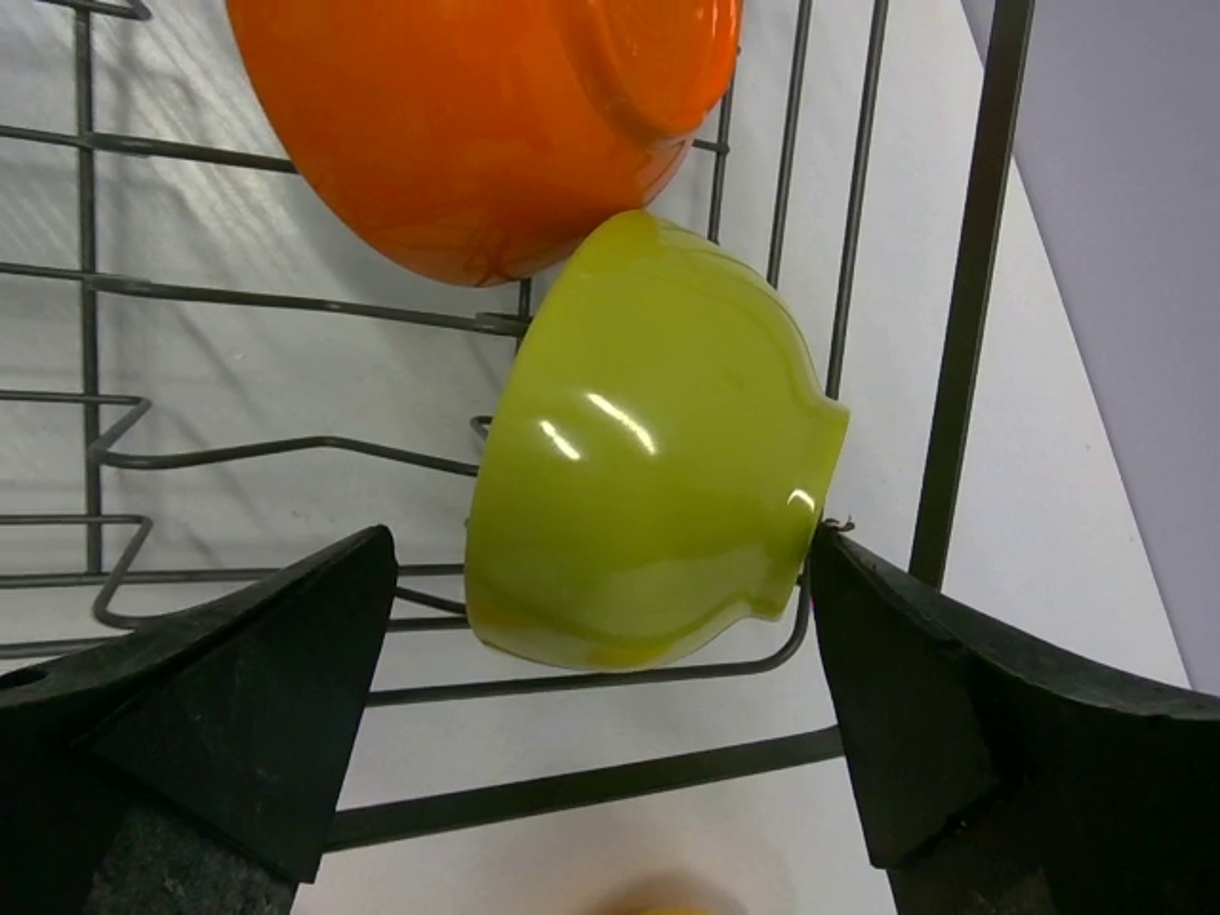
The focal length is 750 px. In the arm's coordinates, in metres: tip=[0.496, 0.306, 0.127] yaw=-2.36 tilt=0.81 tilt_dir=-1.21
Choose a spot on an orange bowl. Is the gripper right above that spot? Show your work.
Orange bowl: pixel (477, 115)
Going straight down, the gripper lands at: (598, 546)
Gap right in the picture ~ -0.022 m
Gap up in the picture ~ 0.081 m
Picture right, in the arm's axes = (cos(yaw), sin(yaw)) = (cos(-2.36), sin(-2.36)) = (-0.710, -0.704)
Picture up, in the arm's axes = (-sin(yaw), cos(yaw)) = (0.704, -0.710)
Move = gap right * picture right + gap up * picture up = -0.022 * (-0.710, -0.704) + 0.081 * (0.704, -0.710) = (0.073, -0.042) m
Target = tip + move = (0.496, 0.306) + (0.073, -0.042) = (0.569, 0.264) m
Length of the move = sqrt(0.073**2 + (-0.042)**2) = 0.084 m
Lined up (within 0.02 m)? 0.084 >= 0.02, so no
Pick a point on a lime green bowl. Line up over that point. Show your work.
Lime green bowl: pixel (649, 448)
Going straight down, the gripper lands at: (598, 546)
Gap right in the picture ~ 0.004 m
Gap up in the picture ~ 0.021 m
Picture right, in the arm's axes = (cos(yaw), sin(yaw)) = (cos(-2.36), sin(-2.36)) = (-0.710, -0.704)
Picture up, in the arm's axes = (-sin(yaw), cos(yaw)) = (0.704, -0.710)
Move = gap right * picture right + gap up * picture up = 0.004 * (-0.710, -0.704) + 0.021 * (0.704, -0.710) = (0.012, -0.018) m
Target = tip + move = (0.496, 0.306) + (0.012, -0.018) = (0.508, 0.288) m
Length of the move = sqrt(0.012**2 + (-0.018)**2) = 0.022 m
Lined up before the move (within 0.02 m)? 0.022 >= 0.02, so no
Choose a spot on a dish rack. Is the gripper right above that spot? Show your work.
Dish rack: pixel (973, 286)
Going straight down, the gripper lands at: (598, 546)
Gap right in the picture ~ 0.090 m
Gap up in the picture ~ 0.053 m
Picture right, in the arm's axes = (cos(yaw), sin(yaw)) = (cos(-2.36), sin(-2.36)) = (-0.710, -0.704)
Picture up, in the arm's axes = (-sin(yaw), cos(yaw)) = (0.704, -0.710)
Move = gap right * picture right + gap up * picture up = 0.090 * (-0.710, -0.704) + 0.053 * (0.704, -0.710) = (-0.027, -0.101) m
Target = tip + move = (0.496, 0.306) + (-0.027, -0.101) = (0.469, 0.205) m
Length of the move = sqrt((-0.027)**2 + (-0.101)**2) = 0.105 m
Lined up (within 0.02 m)? 0.105 >= 0.02, so no
